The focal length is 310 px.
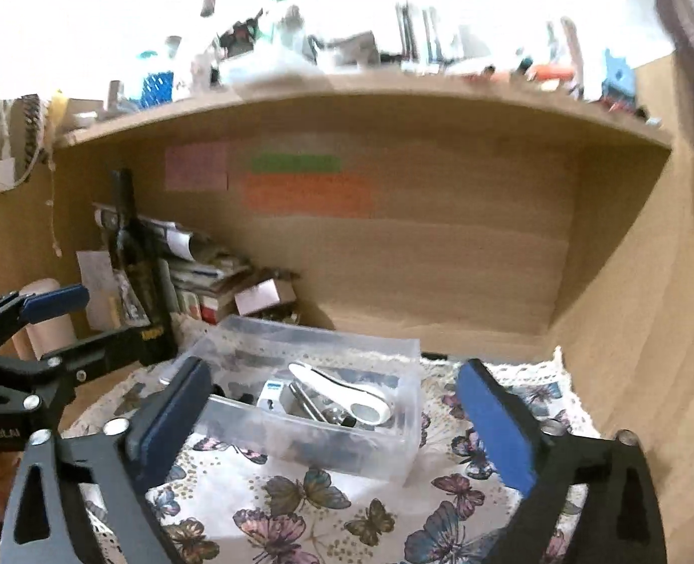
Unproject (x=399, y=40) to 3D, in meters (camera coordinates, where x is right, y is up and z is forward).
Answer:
(0.073, 0.314, 0.310)

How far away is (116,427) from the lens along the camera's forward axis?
0.06 meters

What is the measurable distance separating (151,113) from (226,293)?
0.919 ft

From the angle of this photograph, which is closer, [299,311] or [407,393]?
[407,393]

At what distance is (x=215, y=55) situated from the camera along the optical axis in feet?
0.82

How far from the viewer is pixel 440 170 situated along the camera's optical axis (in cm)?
39.9

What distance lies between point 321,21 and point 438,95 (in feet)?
0.86

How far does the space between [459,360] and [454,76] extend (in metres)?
0.38

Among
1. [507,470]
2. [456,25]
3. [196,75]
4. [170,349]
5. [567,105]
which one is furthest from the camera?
[170,349]

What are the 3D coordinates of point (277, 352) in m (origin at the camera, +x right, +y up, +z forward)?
(-0.100, -0.102, 0.432)

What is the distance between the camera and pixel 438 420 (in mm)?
327

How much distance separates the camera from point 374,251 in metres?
0.46

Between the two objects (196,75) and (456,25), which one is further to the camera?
(456,25)

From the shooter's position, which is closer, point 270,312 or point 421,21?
point 421,21

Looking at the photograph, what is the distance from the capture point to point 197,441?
27.3 centimetres

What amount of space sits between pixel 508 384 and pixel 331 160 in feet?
1.34

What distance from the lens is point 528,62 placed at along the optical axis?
178 mm

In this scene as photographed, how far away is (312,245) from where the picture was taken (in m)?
0.48

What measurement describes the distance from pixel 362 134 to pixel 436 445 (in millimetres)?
407

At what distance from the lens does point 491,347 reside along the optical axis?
466 millimetres

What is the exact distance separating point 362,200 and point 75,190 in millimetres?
479

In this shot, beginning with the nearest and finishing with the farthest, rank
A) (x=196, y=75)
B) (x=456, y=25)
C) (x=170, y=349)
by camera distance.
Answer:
(x=196, y=75) → (x=456, y=25) → (x=170, y=349)

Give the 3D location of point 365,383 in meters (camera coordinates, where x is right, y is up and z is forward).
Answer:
(0.025, -0.135, 0.395)
